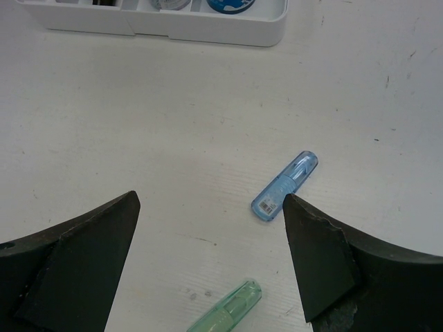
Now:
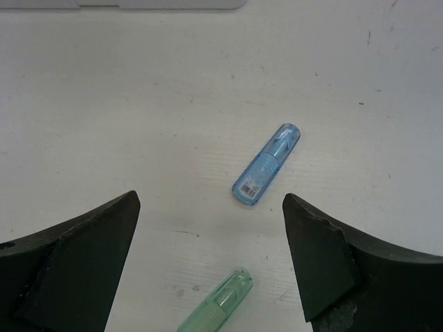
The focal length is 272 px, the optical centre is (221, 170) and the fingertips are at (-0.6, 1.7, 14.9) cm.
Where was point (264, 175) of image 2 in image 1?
[282, 195]
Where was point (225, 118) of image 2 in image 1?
[251, 141]
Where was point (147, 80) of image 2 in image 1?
[185, 101]
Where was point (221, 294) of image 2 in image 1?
[231, 301]
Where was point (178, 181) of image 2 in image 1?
[202, 193]
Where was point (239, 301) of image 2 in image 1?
[248, 311]
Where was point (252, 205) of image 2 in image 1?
[268, 221]
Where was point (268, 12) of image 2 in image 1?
[298, 52]
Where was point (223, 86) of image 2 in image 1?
[251, 112]
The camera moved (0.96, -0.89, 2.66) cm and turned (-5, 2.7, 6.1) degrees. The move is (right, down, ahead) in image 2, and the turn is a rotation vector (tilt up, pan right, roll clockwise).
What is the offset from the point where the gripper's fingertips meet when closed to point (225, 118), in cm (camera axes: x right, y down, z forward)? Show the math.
Same point in image 1: (251, 141)
Lens distortion: small
With the camera's turn undone = (251, 141) rotated by (5, -2.7, -6.1) degrees = (234, 115)
Shift in x = 234 - 225 = 9 px, too small to triangulate
Estimated depth ~ 26.5 cm
Right of the camera = (x - centre x) * depth / focal length = (225 - 221) * 26.5 / 272 = 0.4 cm
Down from the camera = (y - centre y) * depth / focal length = (118 - 170) * 26.5 / 272 = -5.1 cm
From the fingertips = (right, down, depth) - fingertips = (0.4, -5.1, 26.5) - (-0.6, 1.7, 14.9) = (1.0, -6.8, 11.6) cm
If I closed now, would that point be between the fingertips? no
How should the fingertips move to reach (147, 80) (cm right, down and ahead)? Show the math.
Same point in image 1: (185, 101)
Lens distortion: small
With the camera's turn undone = (185, 101) rotated by (5, -2.7, -6.1) degrees = (162, 80)
Shift in x = 162 - 147 = 15 px
Pixels from centre = 162 - 221 = -59 px
Depth = (focal length * move right - pixels from centre * move ahead) / shift = (272 * 0.96 - (-59) * 2.66) / 15 = (261.12 - (-156.94)) / 15 = 418.06 / 15 = 27.9 cm
Right of the camera = (x - centre x) * depth / focal length = (147 - 221) * 27.9 / 272 = -7.6 cm
Down from the camera = (y - centre y) * depth / focal length = (80 - 170) * 27.9 / 272 = -9.2 cm
From the fingertips = (right, down, depth) - fingertips = (-7.6, -9.2, 27.9) - (-0.6, 1.7, 14.9) = (-7.0, -10.9, 13.0) cm
If I closed now, would that point be between the fingertips? no
